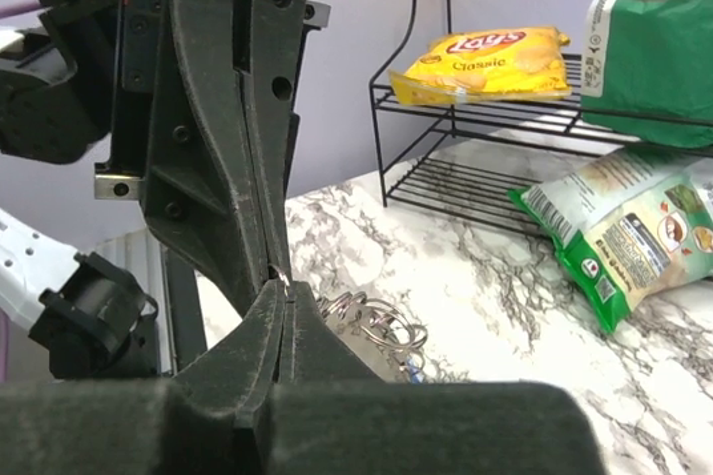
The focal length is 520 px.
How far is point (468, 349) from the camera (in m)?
0.481
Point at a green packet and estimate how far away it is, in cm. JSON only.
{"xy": [639, 222], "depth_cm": 44.9}
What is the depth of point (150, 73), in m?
0.187
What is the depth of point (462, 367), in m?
0.467
